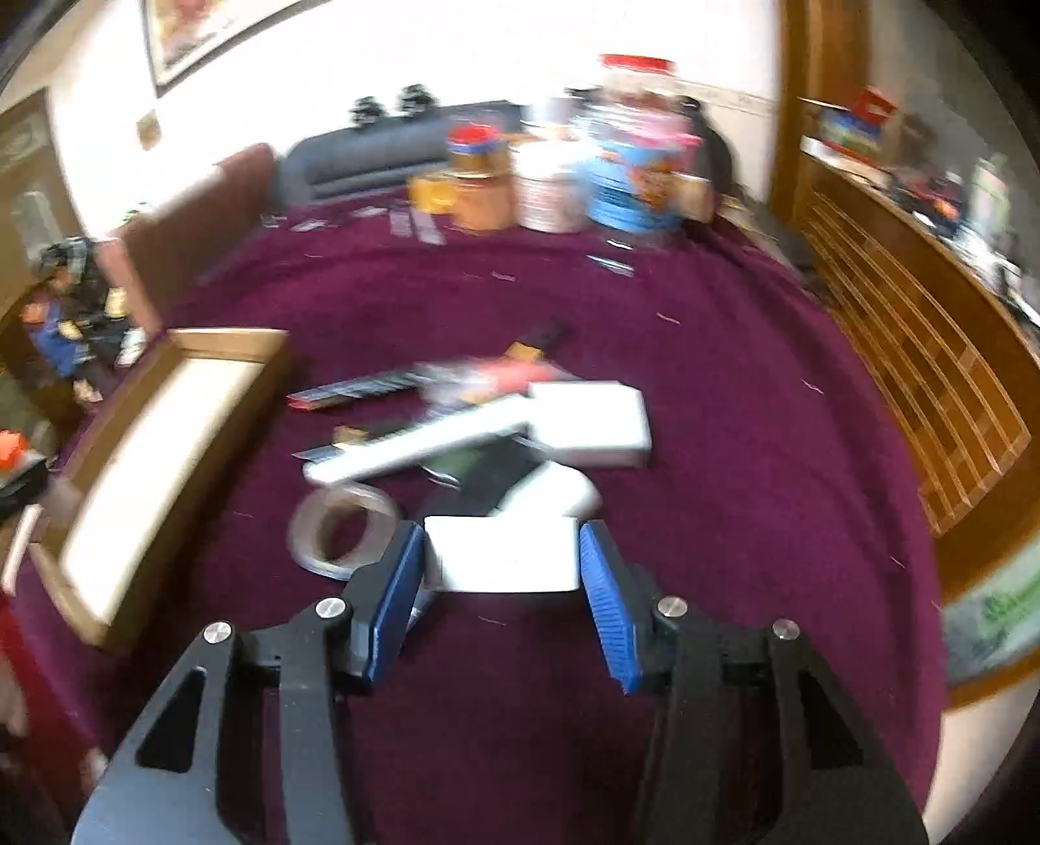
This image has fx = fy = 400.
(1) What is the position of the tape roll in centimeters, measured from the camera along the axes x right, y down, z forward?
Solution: (-10.1, 4.7, 21.5)
